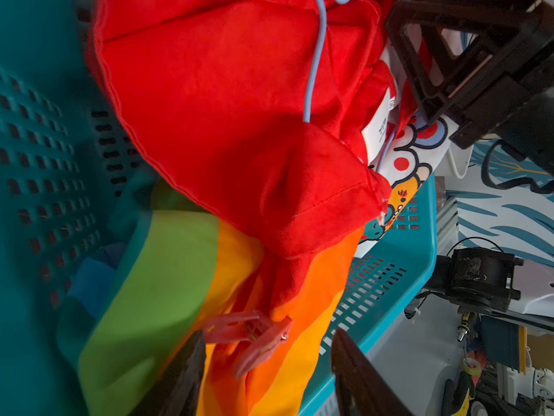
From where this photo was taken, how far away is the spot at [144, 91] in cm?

9.8 centimetres

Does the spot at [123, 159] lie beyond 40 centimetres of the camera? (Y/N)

N

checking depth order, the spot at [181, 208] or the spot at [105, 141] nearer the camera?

The spot at [181, 208]

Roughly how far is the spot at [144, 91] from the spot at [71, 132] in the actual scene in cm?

8.9 centimetres

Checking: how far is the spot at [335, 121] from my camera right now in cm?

14.5 centimetres

